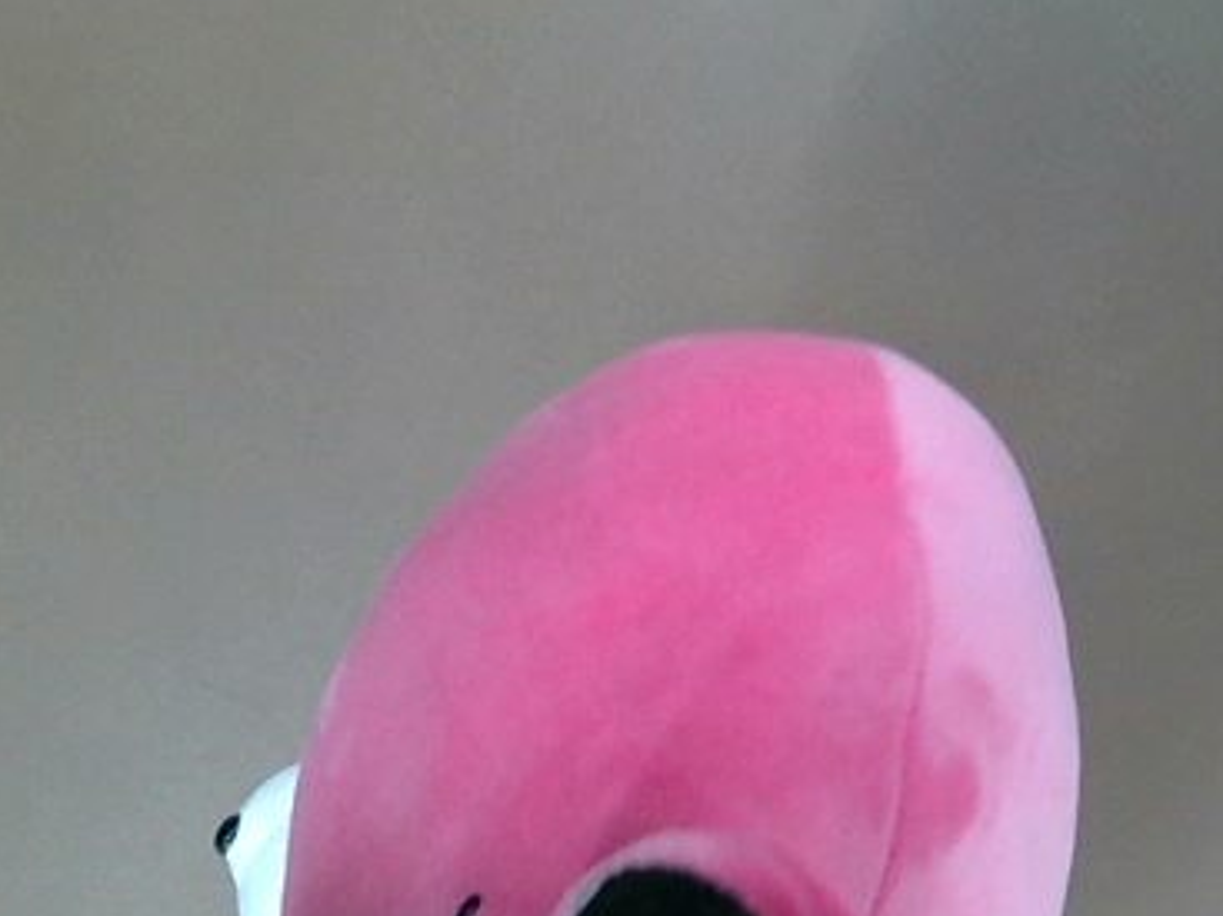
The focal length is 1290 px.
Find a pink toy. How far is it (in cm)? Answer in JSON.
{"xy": [688, 807], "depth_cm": 16.7}
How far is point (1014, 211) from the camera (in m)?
0.49
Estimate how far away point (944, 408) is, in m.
0.22
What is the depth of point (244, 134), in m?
0.48
